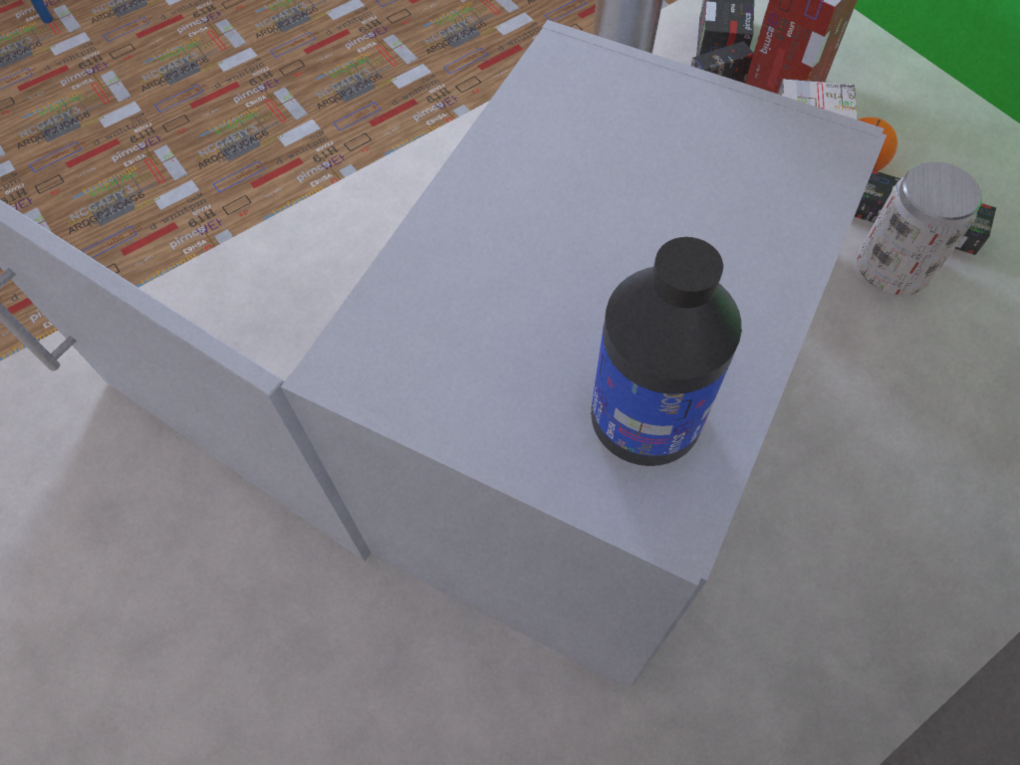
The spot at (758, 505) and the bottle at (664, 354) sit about 50.3 cm from each other.
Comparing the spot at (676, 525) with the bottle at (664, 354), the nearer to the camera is the bottle at (664, 354).
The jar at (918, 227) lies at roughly 85.8 cm from the camera.
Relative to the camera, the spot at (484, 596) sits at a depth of 72.6 cm.
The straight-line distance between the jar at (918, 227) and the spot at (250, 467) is 71.1 cm.
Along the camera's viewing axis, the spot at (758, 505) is 83.7 cm out.
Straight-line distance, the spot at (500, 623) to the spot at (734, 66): 71.9 cm.
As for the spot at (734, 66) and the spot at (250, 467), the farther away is the spot at (734, 66).
